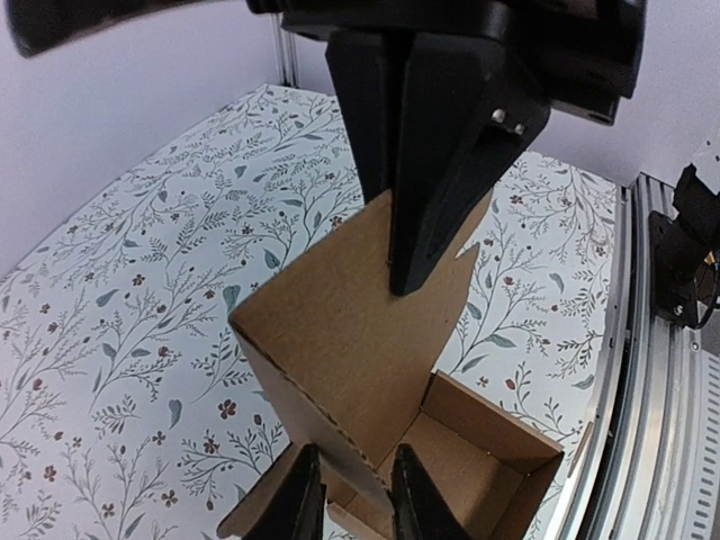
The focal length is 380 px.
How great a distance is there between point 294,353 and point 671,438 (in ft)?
1.225

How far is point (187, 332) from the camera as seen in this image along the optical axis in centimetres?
34.9

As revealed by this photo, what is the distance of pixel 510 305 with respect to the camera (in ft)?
1.184

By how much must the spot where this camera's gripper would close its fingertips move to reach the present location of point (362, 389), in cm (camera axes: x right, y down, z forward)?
(0.2, -0.5, 4.8)

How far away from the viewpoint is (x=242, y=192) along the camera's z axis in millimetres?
491

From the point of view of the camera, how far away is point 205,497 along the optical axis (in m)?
0.246

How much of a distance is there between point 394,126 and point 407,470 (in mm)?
85

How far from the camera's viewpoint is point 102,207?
48.9cm

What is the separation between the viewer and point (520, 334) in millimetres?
339

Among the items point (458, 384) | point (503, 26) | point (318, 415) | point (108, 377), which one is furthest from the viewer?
point (108, 377)

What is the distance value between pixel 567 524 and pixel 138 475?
354mm

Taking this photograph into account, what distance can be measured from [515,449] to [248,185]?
44.5 centimetres

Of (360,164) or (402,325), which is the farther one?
(402,325)

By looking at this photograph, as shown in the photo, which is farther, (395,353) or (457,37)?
(395,353)

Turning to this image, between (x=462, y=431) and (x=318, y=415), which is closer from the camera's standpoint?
(x=318, y=415)

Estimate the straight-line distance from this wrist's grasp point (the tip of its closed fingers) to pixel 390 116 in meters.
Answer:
0.091

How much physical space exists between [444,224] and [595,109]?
5.9 cm

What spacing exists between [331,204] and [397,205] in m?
0.373

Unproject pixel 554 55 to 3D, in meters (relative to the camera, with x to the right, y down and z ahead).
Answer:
(0.047, -0.050, 0.075)

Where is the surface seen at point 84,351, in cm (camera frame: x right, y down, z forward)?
(-28.9, 9.3, 33.0)

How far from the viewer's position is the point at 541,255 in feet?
1.327

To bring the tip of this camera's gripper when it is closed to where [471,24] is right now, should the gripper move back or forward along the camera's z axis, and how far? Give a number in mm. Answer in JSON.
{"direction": "back", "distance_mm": 27}

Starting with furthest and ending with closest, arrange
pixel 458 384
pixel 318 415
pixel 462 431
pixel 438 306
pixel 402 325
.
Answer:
1. pixel 462 431
2. pixel 458 384
3. pixel 438 306
4. pixel 402 325
5. pixel 318 415

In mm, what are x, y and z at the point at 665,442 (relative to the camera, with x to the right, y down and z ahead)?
(285, 165, 248)

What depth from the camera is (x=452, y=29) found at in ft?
0.224

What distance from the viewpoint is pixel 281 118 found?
630mm

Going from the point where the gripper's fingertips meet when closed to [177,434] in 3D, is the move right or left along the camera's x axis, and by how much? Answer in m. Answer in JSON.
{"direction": "left", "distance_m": 0.153}
